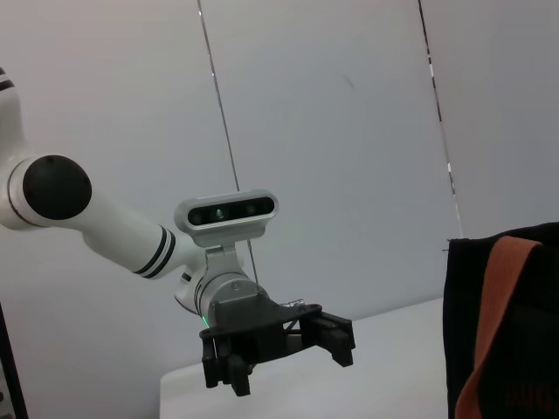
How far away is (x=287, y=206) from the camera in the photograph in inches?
36.44

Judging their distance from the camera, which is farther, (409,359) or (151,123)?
(151,123)

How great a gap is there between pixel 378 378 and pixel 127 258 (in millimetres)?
344

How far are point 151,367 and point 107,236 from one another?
1.291 feet

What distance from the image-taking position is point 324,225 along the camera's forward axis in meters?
0.94

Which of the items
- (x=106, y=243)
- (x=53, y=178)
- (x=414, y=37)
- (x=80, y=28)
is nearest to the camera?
(x=53, y=178)

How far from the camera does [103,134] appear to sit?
0.85 metres

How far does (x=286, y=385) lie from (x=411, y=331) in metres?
0.23

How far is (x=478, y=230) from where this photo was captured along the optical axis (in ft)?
3.15

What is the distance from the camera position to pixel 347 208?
3.118 feet

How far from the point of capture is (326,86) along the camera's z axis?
94.0 centimetres

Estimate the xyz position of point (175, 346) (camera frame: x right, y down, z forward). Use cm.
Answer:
(-18.2, 22.5, 87.8)

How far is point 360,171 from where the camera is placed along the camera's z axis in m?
0.96

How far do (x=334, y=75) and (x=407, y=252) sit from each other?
348mm

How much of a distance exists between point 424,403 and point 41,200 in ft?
1.45

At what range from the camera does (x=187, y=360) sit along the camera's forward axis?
0.88 meters

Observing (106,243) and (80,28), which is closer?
(106,243)

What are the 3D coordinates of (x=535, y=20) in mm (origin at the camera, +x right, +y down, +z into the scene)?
(345, -262, 735)

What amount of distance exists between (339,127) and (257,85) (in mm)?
164

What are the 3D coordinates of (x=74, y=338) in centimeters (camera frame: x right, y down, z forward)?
(-33.3, 20.1, 84.2)

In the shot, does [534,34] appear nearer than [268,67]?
Yes

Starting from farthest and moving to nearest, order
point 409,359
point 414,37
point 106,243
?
point 414,37 > point 409,359 > point 106,243

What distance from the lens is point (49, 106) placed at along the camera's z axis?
32.85 inches
